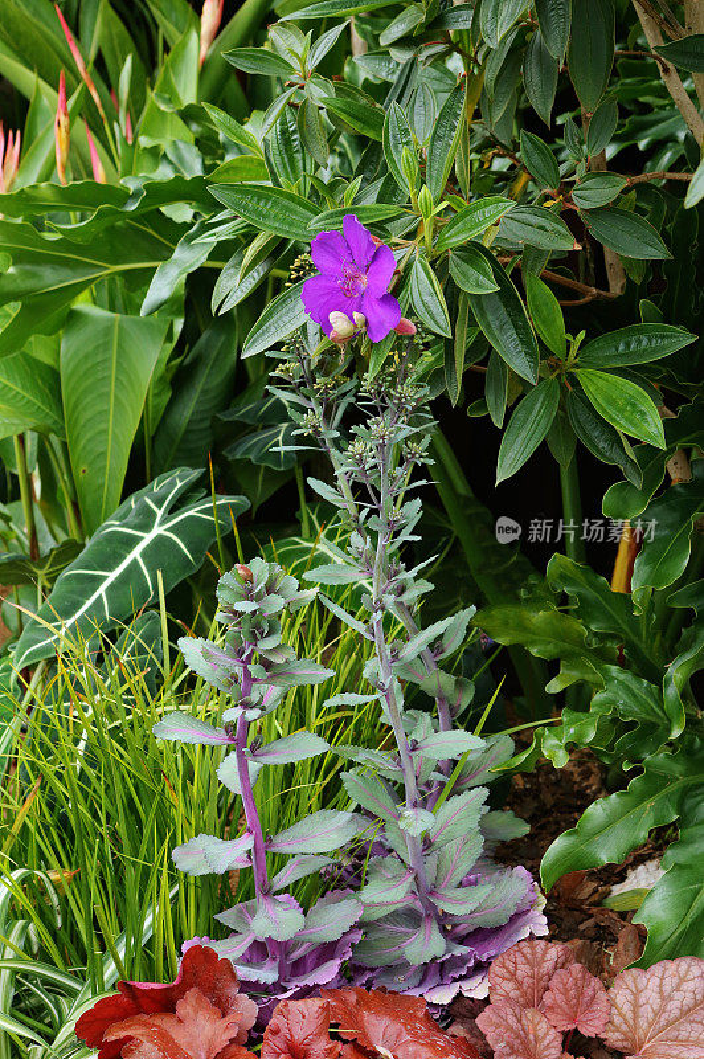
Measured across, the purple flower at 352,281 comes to 7.2 centimeters.
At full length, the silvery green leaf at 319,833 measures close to 6.9 centimeters.
